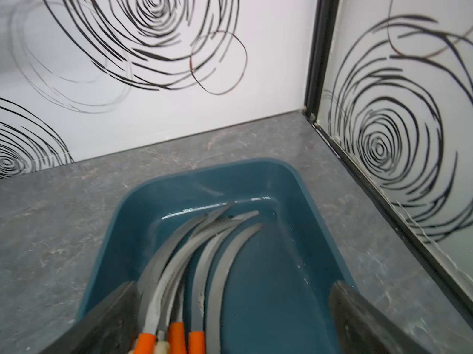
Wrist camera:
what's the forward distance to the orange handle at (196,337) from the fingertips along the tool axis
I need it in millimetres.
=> 52
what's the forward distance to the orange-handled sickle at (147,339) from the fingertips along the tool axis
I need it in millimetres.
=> 39
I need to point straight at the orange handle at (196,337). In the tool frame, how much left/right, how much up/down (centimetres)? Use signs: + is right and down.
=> -4.0, 13.8
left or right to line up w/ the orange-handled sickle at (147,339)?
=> left
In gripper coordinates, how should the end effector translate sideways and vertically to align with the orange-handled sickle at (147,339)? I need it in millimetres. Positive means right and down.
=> -81, 117
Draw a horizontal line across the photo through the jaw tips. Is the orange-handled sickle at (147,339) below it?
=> yes
